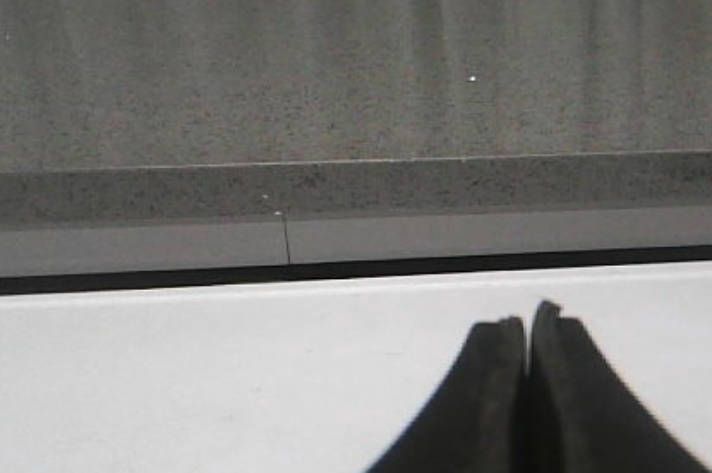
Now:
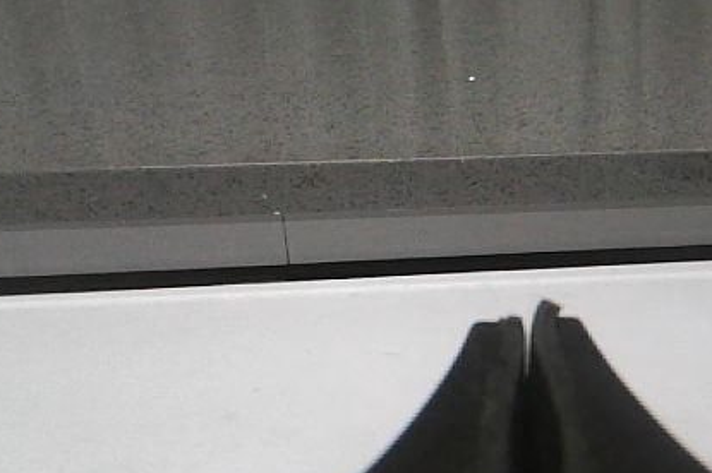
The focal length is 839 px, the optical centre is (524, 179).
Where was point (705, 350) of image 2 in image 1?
[707, 350]
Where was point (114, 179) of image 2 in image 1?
[114, 178]
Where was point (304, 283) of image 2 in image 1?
[305, 283]
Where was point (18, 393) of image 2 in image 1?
[18, 393]
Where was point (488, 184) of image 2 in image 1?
[489, 183]
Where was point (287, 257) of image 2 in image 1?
[288, 257]
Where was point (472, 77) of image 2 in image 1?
[473, 78]
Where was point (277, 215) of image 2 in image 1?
[278, 214]
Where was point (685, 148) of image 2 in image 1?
[686, 147]
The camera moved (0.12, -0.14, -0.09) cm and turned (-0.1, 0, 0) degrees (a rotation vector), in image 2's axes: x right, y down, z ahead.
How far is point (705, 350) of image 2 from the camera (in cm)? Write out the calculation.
In image 1: (707, 350)
Lens distortion: small
Corrected for the turn = (707, 350) rotated by (0.1, 0, 0) degrees = (707, 348)
Shift in x = 707 - 705 = 2 px, too small to triangulate
Estimated depth ≈ 54.6 cm
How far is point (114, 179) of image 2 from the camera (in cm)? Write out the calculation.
In image 1: (114, 178)
Lens distortion: small
Corrected for the turn = (114, 178) rotated by (0.1, 0, 0) degrees = (114, 177)
Shift in y = 177 - 179 = -2 px, too small to triangulate
Estimated depth ≈ 56.0 cm
